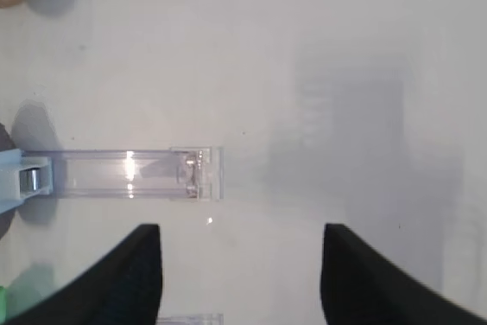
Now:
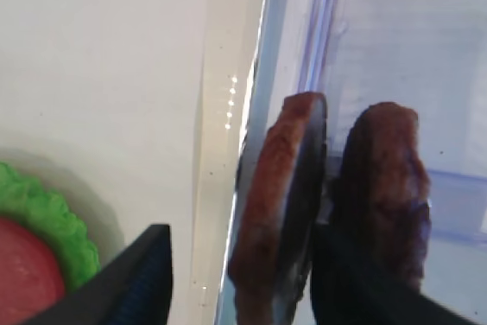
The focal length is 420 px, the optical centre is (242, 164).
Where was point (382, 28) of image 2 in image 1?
[11, 61]
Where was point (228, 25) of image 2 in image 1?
out of view
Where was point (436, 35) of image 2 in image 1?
[47, 61]
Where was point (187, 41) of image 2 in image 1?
out of view
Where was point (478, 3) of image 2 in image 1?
[68, 38]
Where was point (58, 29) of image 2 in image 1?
out of view
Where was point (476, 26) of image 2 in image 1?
[71, 52]
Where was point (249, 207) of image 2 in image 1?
out of view
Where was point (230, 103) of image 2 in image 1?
out of view
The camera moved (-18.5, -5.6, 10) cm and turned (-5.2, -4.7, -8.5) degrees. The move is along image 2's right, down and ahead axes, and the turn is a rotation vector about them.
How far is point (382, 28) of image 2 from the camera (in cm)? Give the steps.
In image 1: (11, 61)
Lens distortion: small
Without the rotation = (11, 61) rotated by (5.2, 4.7, 8.5) degrees = (68, -6)
Disparity in x = 68 - 382 = -314 px
Pixels from centre = 68 - 242 = -174 px
Depth = (focal length * move right - pixels from centre * move ahead) / disparity = (420 * (-18.5) - (-174) * 10) / (-314) = (-7770 - (-1740)) / (-314) = -6030 / (-314) = 19.2 cm
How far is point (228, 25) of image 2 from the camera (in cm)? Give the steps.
In image 1: out of view, so can't triangulate
Depth by eye: about 20.0 cm
